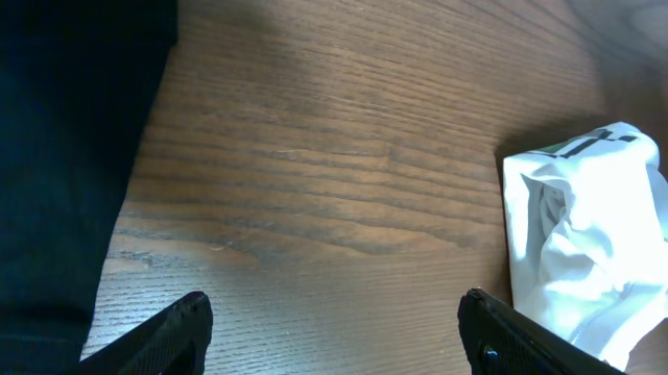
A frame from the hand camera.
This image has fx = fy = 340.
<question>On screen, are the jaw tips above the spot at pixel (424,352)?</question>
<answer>yes</answer>
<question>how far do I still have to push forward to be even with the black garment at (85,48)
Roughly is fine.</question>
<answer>roughly 108 millimeters</answer>
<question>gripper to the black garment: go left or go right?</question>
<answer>left</answer>
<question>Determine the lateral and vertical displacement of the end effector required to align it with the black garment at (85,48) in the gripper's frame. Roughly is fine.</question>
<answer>left: 124 millimeters / up: 61 millimeters</answer>
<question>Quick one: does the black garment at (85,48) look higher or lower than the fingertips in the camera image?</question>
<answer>higher</answer>
